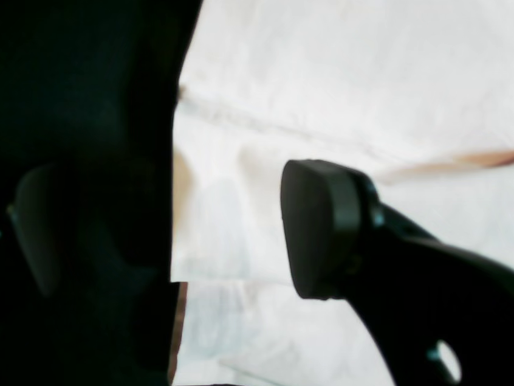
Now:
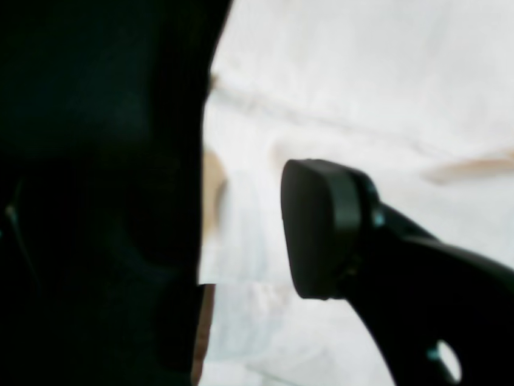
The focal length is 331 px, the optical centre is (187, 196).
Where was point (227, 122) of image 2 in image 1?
[195, 129]
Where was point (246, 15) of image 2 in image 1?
[210, 31]
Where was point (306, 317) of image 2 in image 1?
[273, 313]
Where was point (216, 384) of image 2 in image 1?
[191, 381]
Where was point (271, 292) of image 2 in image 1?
[240, 289]
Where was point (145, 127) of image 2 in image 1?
[120, 134]
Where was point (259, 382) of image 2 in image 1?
[232, 378]
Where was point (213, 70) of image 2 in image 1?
[181, 82]
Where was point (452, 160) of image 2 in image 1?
[404, 163]
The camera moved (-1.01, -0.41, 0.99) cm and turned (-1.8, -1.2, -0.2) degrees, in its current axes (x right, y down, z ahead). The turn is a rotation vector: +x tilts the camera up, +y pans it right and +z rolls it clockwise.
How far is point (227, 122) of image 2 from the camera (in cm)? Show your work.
Same point in image 1: (195, 129)
Lens distortion: small
Corrected for the turn = (195, 129) rotated by (1.8, 1.2, 0.2) degrees = (202, 118)
Disparity in x = 202 - 227 = -25 px
Pixels from centre = 202 - 187 = 15 px
Depth = (focal length * move right - pixels from centre * move ahead) / disparity = (331 * (-1.01) - 15 * 0.99) / (-25) = (-334.31 - 14.85) / (-25) = -349.16 / (-25) = 14.0 cm
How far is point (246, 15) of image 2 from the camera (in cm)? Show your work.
Same point in image 1: (210, 31)
Lens distortion: small
Corrected for the turn = (210, 31) rotated by (1.8, 1.2, 0.2) degrees = (218, 18)
Disparity in x = 218 - 246 = -28 px
Pixels from centre = 218 - 187 = 31 px
Depth = (focal length * move right - pixels from centre * move ahead) / disparity = (331 * (-1.01) - 31 * 0.99) / (-28) = (-334.31 - 30.69) / (-28) = -365 / (-28) = 13.0 cm
